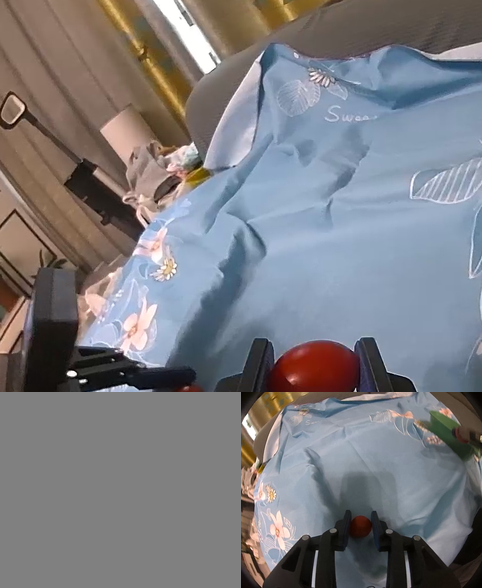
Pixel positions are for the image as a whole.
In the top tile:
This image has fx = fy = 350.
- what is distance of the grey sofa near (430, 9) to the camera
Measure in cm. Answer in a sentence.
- It's about 44.7 cm away.
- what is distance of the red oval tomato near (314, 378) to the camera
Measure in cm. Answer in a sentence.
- It's about 9.3 cm away.
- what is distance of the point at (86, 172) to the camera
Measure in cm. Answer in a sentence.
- It's about 140.6 cm away.
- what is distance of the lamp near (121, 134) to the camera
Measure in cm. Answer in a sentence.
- It's about 124.0 cm away.
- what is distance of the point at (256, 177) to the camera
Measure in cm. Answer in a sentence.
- It's about 57.6 cm away.
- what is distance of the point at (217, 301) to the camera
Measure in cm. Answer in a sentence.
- It's about 33.8 cm away.
